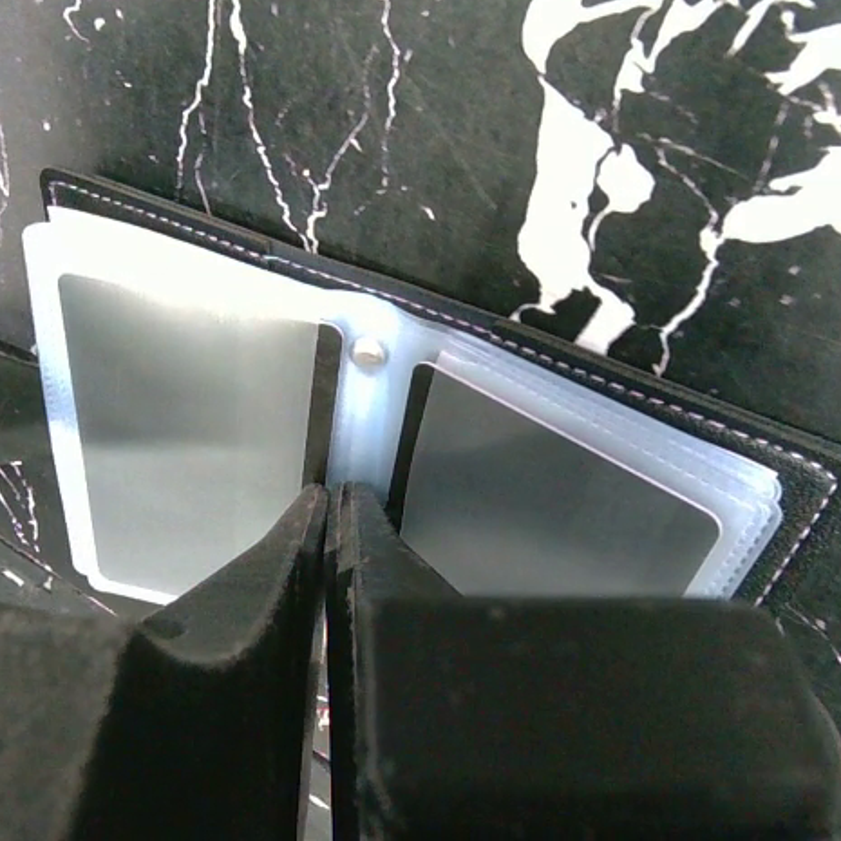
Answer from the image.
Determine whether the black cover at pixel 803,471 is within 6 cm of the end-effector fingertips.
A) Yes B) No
B)
